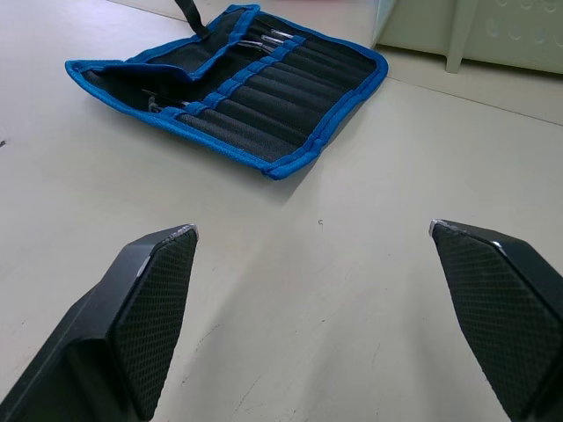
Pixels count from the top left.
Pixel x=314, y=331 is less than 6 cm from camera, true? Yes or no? no
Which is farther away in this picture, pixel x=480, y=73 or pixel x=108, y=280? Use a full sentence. Of the two, pixel x=480, y=73 and pixel x=108, y=280, the farther is pixel x=480, y=73.
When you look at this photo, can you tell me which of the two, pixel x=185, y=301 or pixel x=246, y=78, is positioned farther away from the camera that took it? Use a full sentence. Of pixel x=185, y=301 and pixel x=246, y=78, the one farther from the camera is pixel x=246, y=78.
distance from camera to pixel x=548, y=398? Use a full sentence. The z-distance from the camera to pixel x=548, y=398 is 6.0 cm.
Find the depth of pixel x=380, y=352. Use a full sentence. The z-distance from the camera to pixel x=380, y=352 is 12.2 cm.
